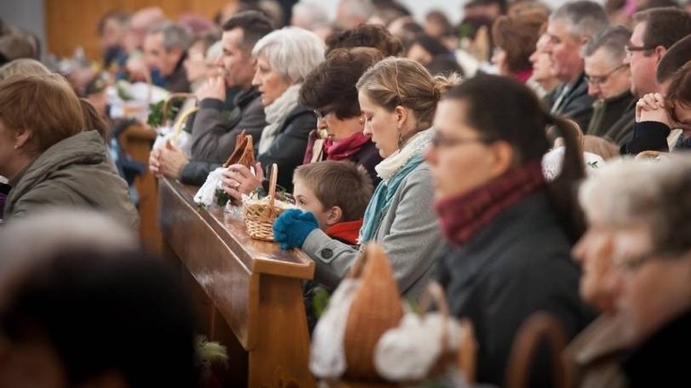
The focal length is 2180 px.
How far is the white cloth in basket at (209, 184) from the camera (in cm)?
822.0
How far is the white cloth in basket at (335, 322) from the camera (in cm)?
473.2
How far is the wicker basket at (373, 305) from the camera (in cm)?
470.2
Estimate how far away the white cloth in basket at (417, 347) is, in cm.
425.7
